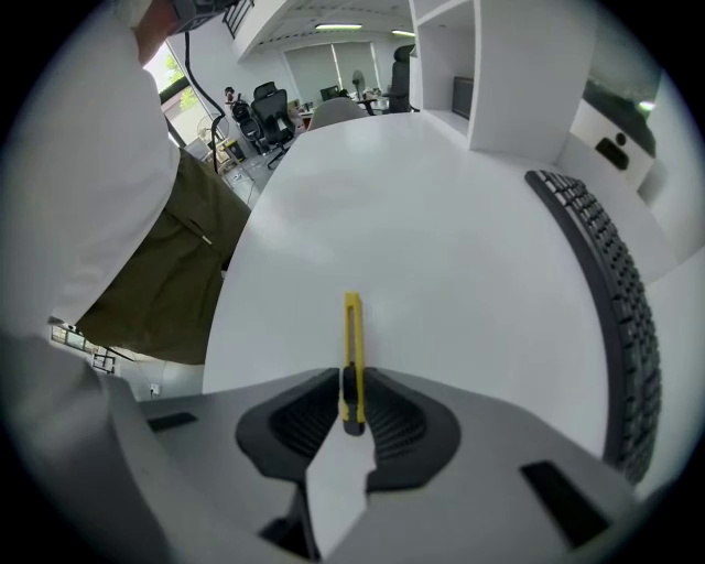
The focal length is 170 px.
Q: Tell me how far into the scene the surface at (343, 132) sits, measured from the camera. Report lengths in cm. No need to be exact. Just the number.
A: 31
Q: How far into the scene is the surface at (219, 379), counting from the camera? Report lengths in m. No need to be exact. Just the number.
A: 0.12
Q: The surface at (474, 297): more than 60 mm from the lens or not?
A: Yes.
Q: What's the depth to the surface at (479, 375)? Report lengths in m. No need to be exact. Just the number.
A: 0.09
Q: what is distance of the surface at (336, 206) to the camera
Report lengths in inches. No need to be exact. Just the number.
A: 7
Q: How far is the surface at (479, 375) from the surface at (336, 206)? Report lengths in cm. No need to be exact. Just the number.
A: 21
